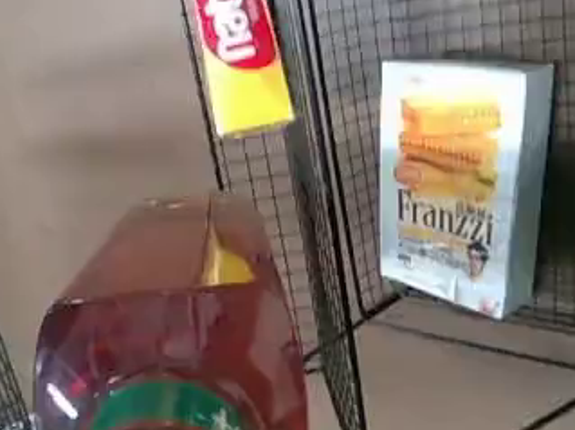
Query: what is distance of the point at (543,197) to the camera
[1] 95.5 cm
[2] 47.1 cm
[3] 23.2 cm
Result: 2
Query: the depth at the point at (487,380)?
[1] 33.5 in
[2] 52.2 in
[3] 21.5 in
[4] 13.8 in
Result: 3
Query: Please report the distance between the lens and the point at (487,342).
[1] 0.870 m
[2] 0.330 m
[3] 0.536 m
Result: 3
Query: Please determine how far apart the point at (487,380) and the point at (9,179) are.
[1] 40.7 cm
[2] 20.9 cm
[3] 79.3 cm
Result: 3
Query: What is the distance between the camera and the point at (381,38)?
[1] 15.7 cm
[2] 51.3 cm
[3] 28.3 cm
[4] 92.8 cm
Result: 2
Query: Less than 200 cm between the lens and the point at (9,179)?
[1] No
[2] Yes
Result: 2
